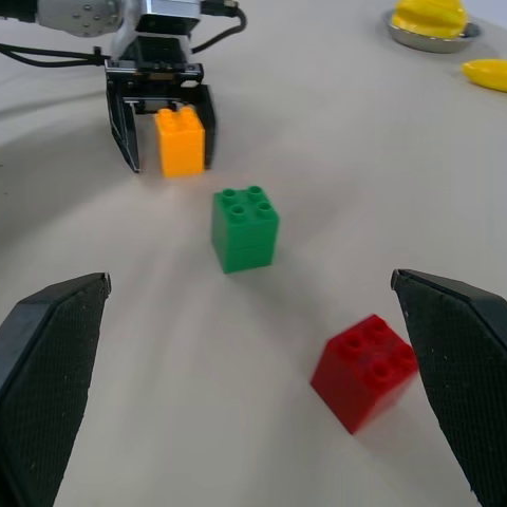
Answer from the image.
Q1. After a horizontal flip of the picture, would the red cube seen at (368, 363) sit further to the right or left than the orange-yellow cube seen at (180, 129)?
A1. left

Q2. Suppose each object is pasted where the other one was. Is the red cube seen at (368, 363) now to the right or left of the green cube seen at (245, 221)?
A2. left

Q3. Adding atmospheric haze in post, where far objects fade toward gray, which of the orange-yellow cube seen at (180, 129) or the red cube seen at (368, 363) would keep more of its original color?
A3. the red cube

